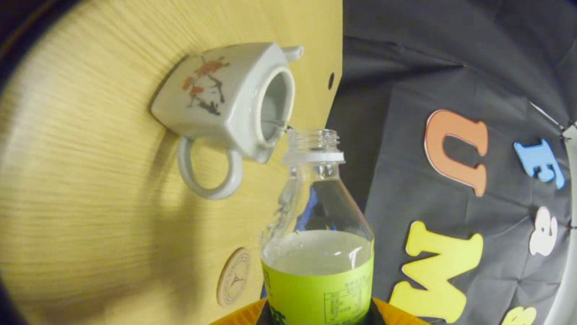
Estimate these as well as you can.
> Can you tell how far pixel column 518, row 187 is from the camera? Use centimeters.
62.9 cm
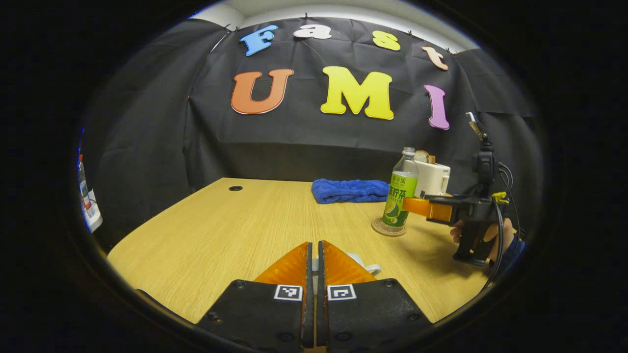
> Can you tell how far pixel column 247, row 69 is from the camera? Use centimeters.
57.8 cm
